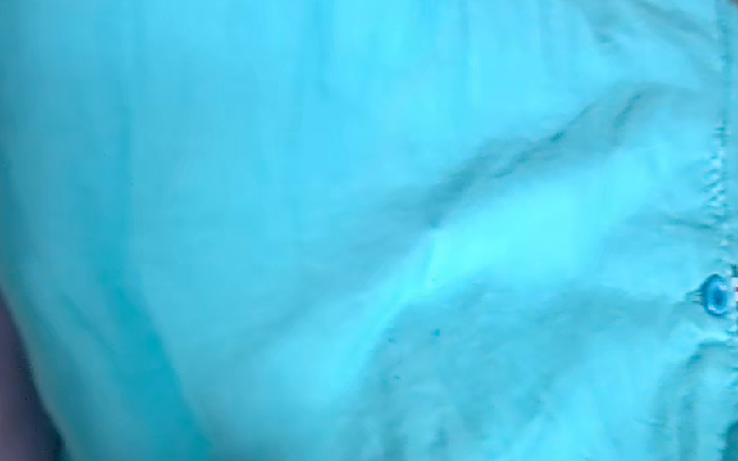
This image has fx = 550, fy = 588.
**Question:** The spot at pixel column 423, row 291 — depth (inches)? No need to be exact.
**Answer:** 5 in

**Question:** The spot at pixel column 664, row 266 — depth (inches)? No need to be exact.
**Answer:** 7 in

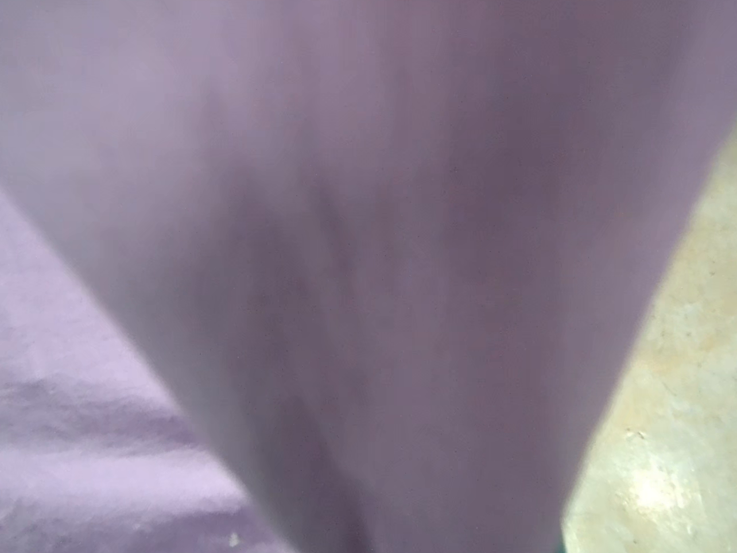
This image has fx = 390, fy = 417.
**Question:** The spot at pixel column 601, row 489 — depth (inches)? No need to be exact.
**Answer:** 7 in

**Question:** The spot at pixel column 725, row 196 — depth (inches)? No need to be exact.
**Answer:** 6 in

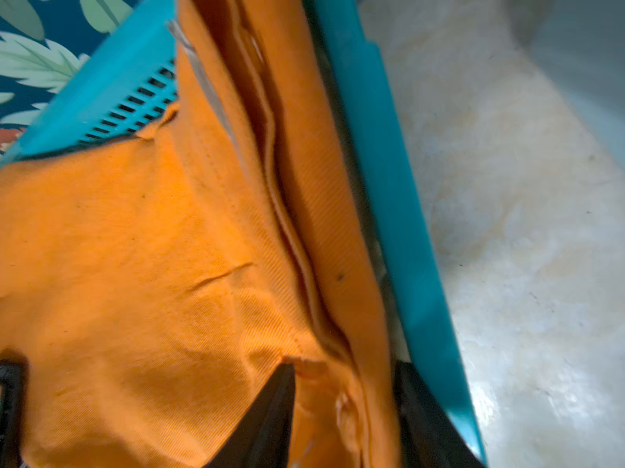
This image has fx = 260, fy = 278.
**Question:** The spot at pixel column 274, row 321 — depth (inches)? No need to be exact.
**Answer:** 5 in

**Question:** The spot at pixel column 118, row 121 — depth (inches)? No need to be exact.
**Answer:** 7 in

